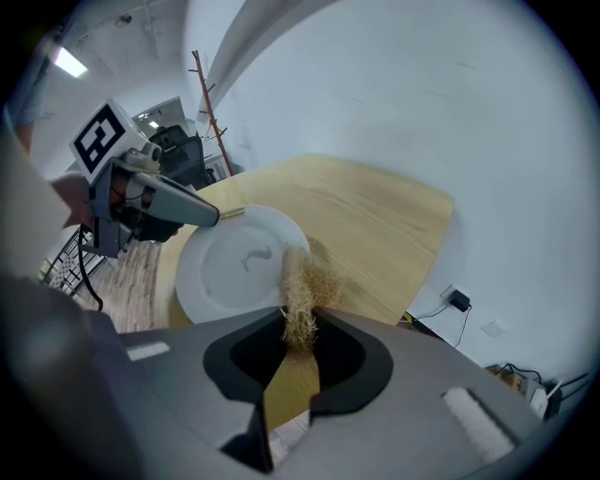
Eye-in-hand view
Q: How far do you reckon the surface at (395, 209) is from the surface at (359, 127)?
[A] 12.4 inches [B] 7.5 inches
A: A
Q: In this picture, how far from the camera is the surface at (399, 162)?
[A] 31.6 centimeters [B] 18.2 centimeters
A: A
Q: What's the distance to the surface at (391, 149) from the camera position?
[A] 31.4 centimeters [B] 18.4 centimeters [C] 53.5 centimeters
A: A
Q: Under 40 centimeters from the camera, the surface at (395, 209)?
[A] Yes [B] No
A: A
